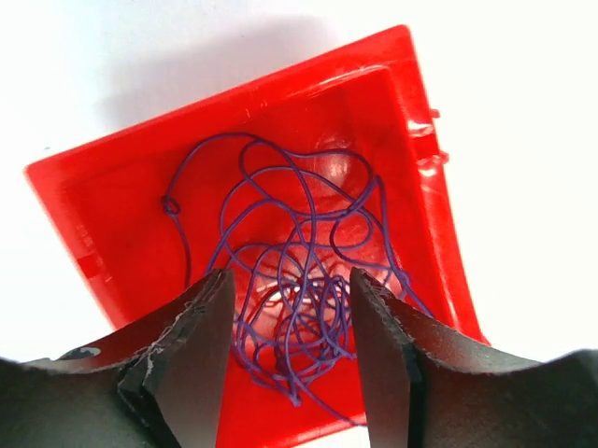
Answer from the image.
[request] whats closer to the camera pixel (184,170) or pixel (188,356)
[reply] pixel (188,356)
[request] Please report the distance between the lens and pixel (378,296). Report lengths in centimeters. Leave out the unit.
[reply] 11.2
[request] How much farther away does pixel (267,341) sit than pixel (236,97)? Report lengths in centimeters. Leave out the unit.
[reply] 9.7
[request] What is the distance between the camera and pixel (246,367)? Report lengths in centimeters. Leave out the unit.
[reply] 22.2
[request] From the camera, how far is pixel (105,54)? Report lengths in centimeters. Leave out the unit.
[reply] 18.0
